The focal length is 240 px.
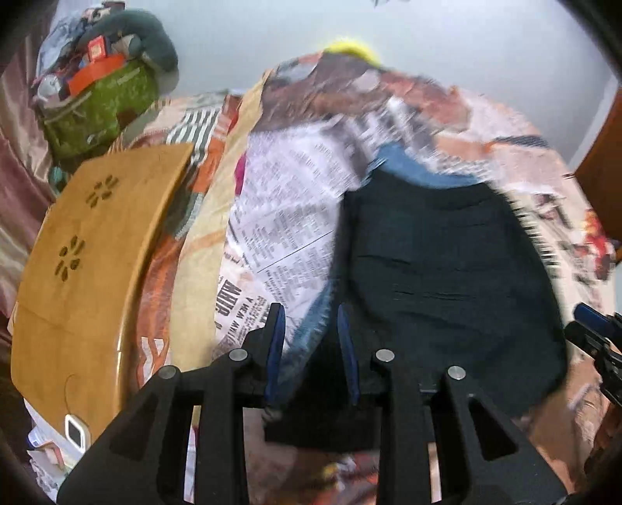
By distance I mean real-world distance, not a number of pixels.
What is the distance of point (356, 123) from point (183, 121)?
42.5cm

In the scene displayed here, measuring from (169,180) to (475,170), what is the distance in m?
0.50

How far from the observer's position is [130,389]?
0.598 ft

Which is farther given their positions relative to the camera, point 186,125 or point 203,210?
point 186,125

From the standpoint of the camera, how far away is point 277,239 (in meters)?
0.23

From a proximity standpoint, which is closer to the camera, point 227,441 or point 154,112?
point 227,441

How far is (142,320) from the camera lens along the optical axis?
22.9cm

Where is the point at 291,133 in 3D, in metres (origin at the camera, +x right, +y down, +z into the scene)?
(-0.028, -0.155, 0.289)

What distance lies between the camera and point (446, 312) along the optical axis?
5.76 inches

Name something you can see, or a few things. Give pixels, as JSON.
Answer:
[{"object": "wooden tray", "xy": [89, 272]}]

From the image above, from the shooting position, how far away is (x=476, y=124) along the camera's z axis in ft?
1.11

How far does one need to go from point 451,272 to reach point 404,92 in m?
0.34

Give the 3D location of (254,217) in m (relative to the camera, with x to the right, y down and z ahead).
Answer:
(-0.055, -0.031, 0.221)

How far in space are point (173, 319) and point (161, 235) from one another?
16.8 centimetres

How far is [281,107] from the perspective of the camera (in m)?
0.32

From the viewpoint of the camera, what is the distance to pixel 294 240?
0.23 meters

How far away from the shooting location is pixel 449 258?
0.17m

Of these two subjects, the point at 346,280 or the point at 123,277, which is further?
the point at 123,277
